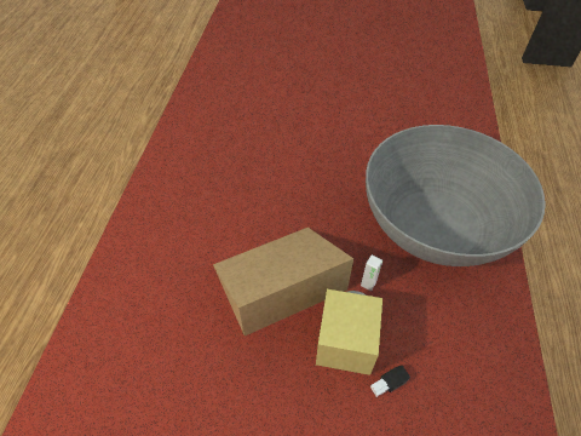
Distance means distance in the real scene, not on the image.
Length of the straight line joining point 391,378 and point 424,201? around 26 cm
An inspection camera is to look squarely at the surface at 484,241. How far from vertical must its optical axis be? around 45 degrees
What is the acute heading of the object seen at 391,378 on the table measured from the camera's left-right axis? around 28 degrees
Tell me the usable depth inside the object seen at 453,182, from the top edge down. around 8 cm
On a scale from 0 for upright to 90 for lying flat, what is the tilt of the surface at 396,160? around 28 degrees
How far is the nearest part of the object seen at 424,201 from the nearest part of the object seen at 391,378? around 12 cm
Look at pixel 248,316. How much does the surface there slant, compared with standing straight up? around 0 degrees
